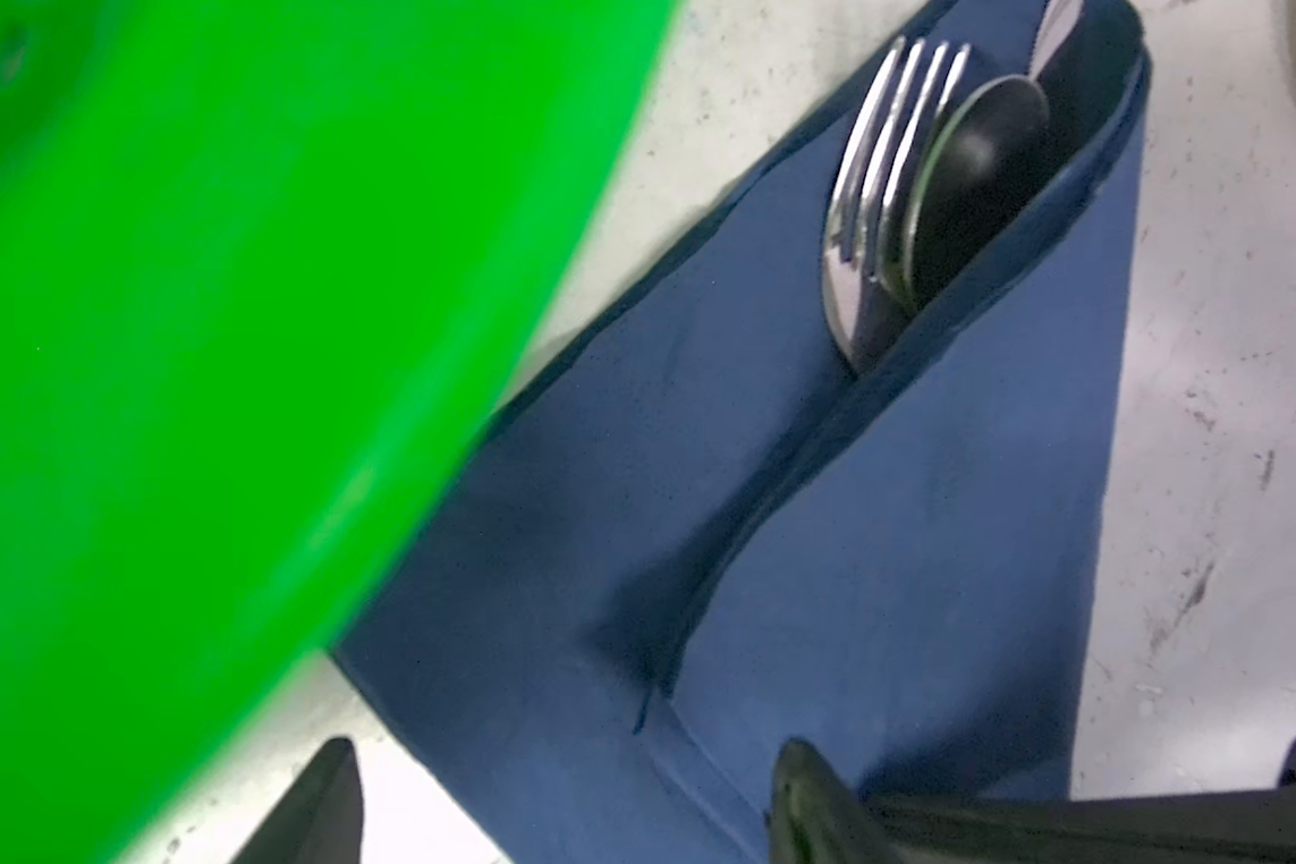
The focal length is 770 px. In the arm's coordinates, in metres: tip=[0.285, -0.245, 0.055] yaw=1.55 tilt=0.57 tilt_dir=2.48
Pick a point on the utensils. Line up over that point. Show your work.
Utensils: pixel (909, 175)
Spot straight below the gripper: (489, 673)
Gap right in the image ≈ 0.084 m
Gap up in the image ≈ 0.082 m
Image right, in the arm's axes = (cos(yaw), sin(yaw)) = (cos(1.55), sin(1.55)) = (0.021, 1.000)
Image up, in the arm's axes = (-sin(yaw), cos(yaw)) = (-1.000, 0.021)
Move = gap right · image right + gap up · image up = 0.084 · (0.021, 1.000) + 0.082 · (-1.000, 0.021) = (-0.080, 0.086) m
Target = tip + move = (0.285, -0.245) + (-0.080, 0.086) = (0.205, -0.159) m
Length of the move = √((-0.080)² + 0.086²) = 0.117 m
Lined up before moving (within 0.02 m)? 0.117 ≥ 0.02, so no
